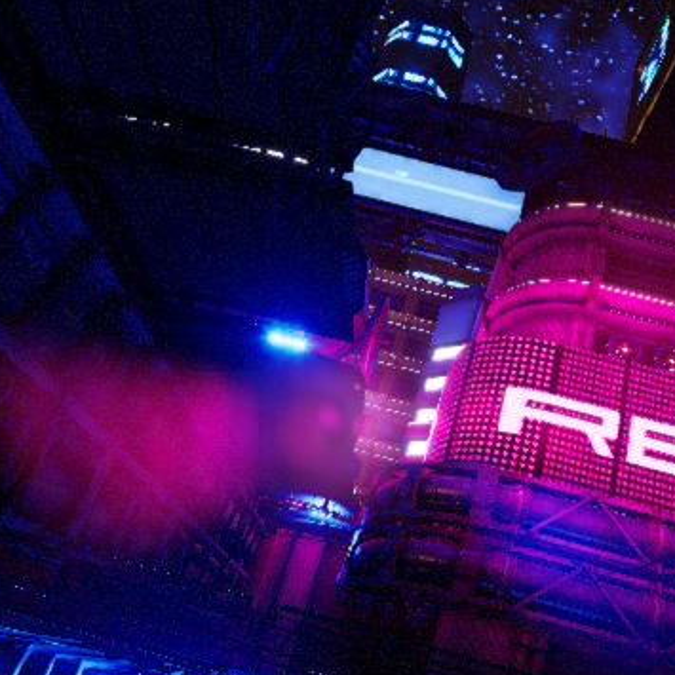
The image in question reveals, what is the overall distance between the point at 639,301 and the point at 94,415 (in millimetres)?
23542

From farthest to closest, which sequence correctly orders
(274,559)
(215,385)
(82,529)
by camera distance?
(274,559)
(215,385)
(82,529)

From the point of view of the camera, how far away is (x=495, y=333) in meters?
30.9

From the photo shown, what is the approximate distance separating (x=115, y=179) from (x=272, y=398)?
23.6ft

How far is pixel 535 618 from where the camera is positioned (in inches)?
706

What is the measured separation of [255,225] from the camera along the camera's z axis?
1000cm

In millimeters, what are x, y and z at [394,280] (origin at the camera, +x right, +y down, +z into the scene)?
(6103, -5477, 63516)

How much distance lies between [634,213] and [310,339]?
17809mm

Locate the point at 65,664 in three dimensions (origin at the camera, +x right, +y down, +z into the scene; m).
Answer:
(-3.38, 4.11, 7.45)

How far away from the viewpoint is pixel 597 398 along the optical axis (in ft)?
77.5

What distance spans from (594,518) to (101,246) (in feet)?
57.3

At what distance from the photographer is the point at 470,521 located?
2004cm

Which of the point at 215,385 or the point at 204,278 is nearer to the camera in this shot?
the point at 204,278

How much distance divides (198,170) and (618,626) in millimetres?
18376

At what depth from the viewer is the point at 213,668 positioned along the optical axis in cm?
942

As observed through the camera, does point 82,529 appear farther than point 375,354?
No

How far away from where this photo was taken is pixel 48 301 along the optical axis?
1026 centimetres

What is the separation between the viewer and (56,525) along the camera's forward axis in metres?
12.2

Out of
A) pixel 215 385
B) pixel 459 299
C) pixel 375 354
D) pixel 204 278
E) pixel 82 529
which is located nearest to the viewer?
pixel 204 278

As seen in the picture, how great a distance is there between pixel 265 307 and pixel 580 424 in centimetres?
1611

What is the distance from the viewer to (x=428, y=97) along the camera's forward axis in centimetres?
4080

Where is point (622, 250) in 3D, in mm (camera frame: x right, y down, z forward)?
(14208, -4217, 29802)
